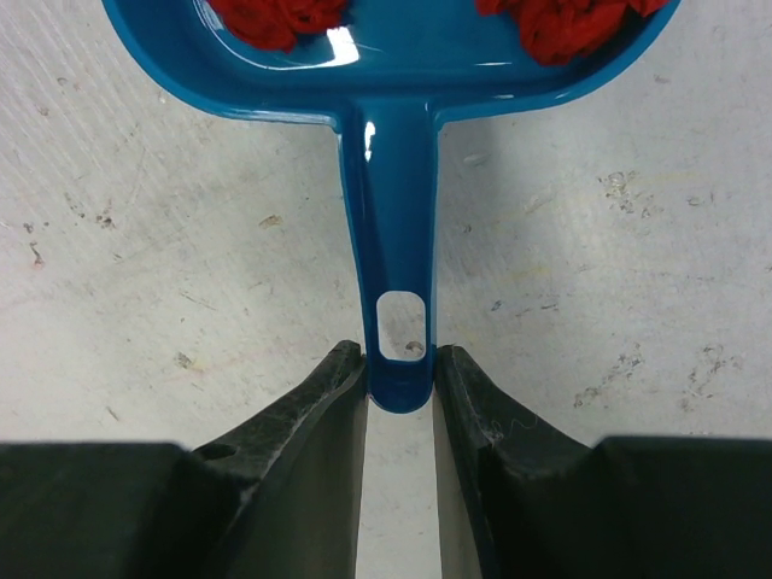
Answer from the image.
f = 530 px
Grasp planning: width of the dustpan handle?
0.8 inches

